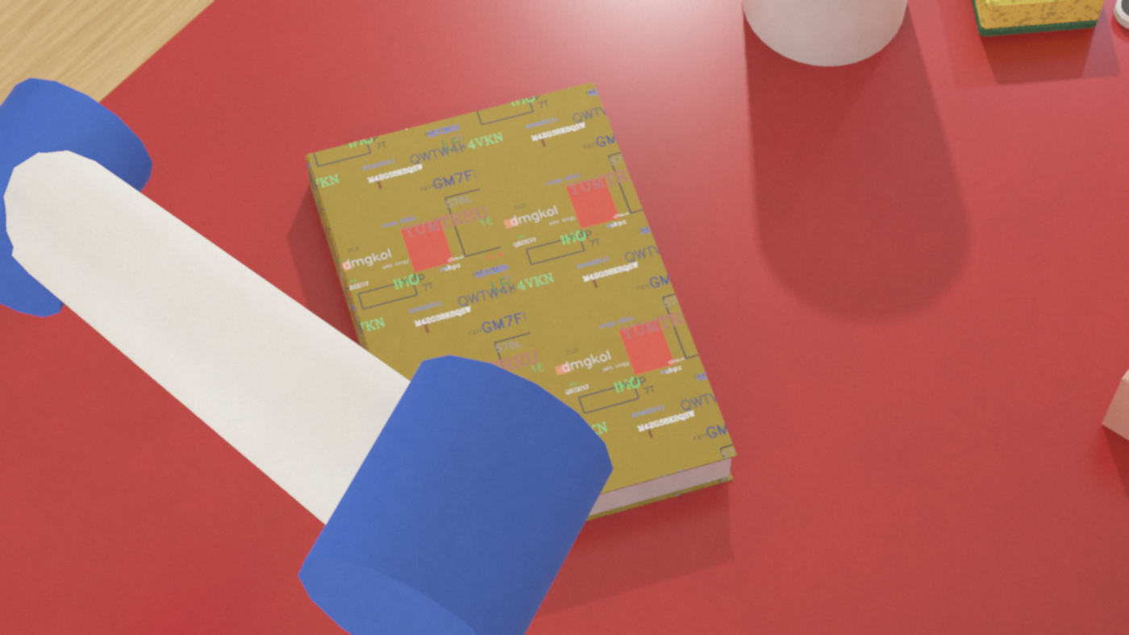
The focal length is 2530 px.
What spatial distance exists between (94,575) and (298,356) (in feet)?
1.42

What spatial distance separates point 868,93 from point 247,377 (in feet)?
1.94

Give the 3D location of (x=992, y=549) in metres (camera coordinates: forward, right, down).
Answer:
(1.150, 0.194, 0.105)

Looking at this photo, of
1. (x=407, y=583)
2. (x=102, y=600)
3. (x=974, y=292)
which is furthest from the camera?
(x=974, y=292)

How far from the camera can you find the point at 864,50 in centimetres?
127.3

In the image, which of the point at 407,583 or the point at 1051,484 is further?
the point at 1051,484

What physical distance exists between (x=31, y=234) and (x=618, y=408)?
1.119 ft

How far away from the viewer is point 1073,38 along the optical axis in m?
1.29

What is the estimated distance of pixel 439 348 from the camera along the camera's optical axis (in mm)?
1167

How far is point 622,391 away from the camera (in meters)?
1.16

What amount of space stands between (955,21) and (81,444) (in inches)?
19.18

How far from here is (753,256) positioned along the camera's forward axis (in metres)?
1.22

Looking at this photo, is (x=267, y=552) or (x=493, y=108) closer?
(x=267, y=552)

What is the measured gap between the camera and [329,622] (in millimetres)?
1129

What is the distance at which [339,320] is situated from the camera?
1203 mm

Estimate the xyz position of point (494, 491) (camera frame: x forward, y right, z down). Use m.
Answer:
(0.659, -0.018, 0.045)

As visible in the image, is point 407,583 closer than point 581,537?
Yes

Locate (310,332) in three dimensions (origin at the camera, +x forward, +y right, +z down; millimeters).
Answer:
(756, -76, 4)

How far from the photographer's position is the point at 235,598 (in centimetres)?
113.4

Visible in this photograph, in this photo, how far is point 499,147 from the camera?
4.003ft

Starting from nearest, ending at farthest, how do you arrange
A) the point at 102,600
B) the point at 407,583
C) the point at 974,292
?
the point at 407,583
the point at 102,600
the point at 974,292

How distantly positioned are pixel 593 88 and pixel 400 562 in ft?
2.03

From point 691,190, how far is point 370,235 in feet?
0.53
